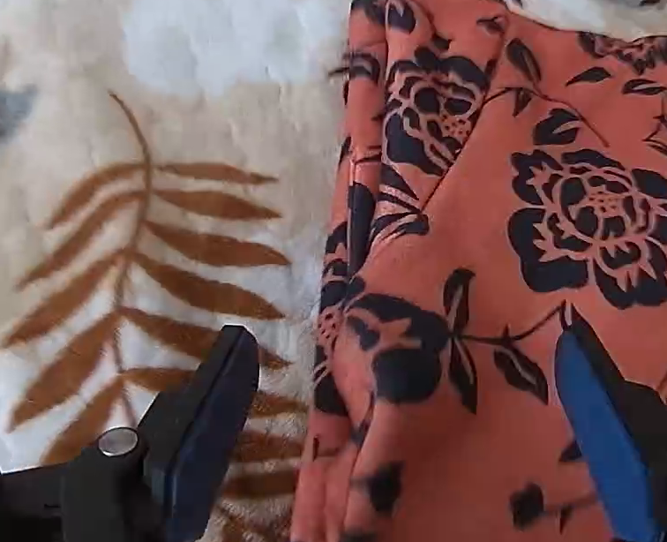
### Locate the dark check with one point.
not in view

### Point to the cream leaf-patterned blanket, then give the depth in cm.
(51,79), 20.3 centimeters

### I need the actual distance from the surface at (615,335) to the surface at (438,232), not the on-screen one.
6.5 centimeters

